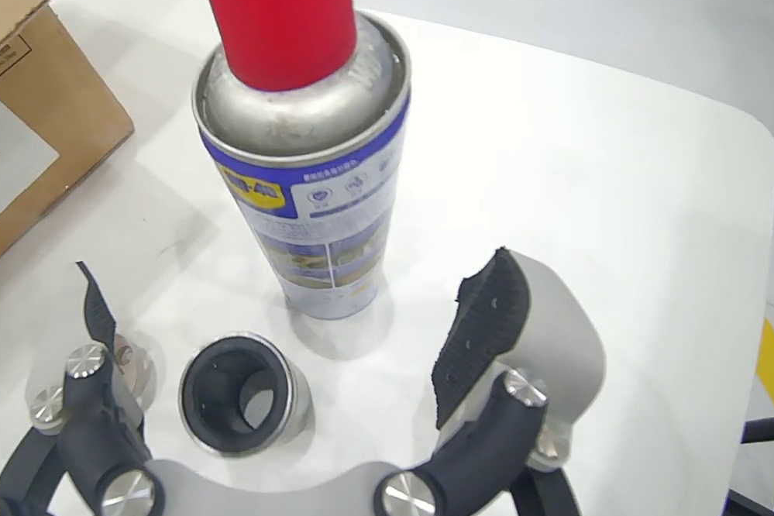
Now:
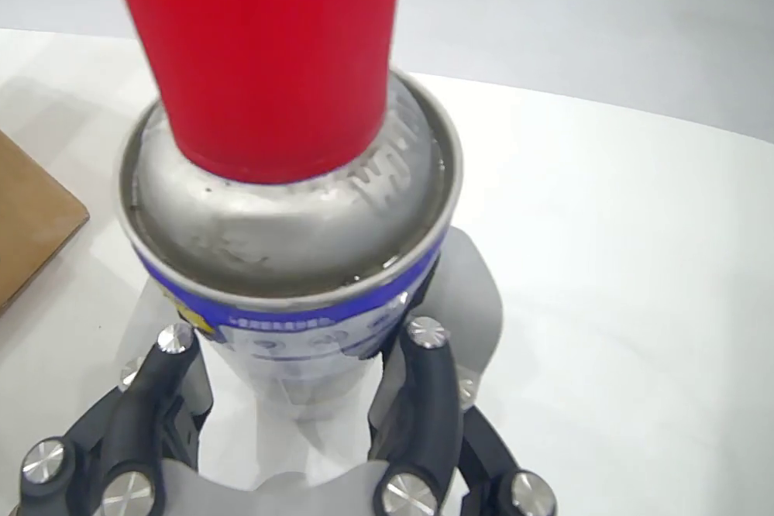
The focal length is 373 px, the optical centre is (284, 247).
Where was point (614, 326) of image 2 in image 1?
[578, 244]
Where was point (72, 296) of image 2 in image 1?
[119, 194]
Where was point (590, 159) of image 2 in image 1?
[581, 112]
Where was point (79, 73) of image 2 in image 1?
[123, 2]
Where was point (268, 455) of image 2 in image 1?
[283, 321]
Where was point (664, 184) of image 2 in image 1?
[642, 137]
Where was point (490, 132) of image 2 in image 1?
[498, 82]
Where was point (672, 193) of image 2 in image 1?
[648, 145]
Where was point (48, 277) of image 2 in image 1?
[97, 179]
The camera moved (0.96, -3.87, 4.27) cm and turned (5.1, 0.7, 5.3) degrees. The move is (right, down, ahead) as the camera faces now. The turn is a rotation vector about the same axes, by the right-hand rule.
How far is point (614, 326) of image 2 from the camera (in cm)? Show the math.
Match in image 1: (578, 244)
Lens distortion: too large to triangulate
Depth by eye ≈ 17.7 cm
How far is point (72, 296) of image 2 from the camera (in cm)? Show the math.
Match in image 1: (119, 194)
Lens distortion: small
Corrected for the turn = (119, 194) rotated by (-5.1, -0.7, -5.3) degrees = (112, 243)
Disparity in y = 243 - 296 = -53 px
Pixels from centre = 243 - 247 = -4 px
Depth = (focal length · move down - pixels from centre · move ahead) / disparity = (373 · (-3.87) - (-4) · 4.27) / (-53) = (-1443.51 - (-17.08)) / (-53) = -1426.43 / (-53) = 26.9 cm
